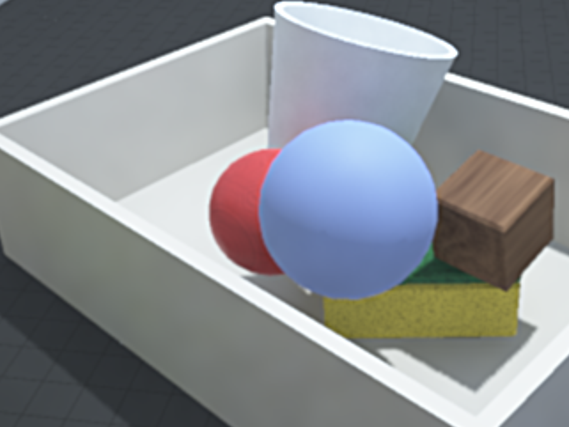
The distance from the camera to the spot at (x=190, y=325) exceeds that to the ball at (x=348, y=209) by 4.8 centimeters.
From where the picture was taken, the spot at (x=458, y=316) is about 37.9 centimeters away.
The estimated depth of the block at (x=493, y=218) from the camera is 33.5 centimeters.
The spot at (x=183, y=119) lies at roughly 51.7 centimeters from the camera.
The vector from the spot at (x=458, y=316) to the block at (x=493, y=218) has a length of 6.1 centimeters.
The spot at (x=176, y=68) appears at a camera distance of 49.8 centimeters.
The additional distance from the camera to the spot at (x=518, y=365), beyond the spot at (x=527, y=399), is 11.2 centimeters.
The camera sees the spot at (x=559, y=270) at a depth of 42.3 centimeters.
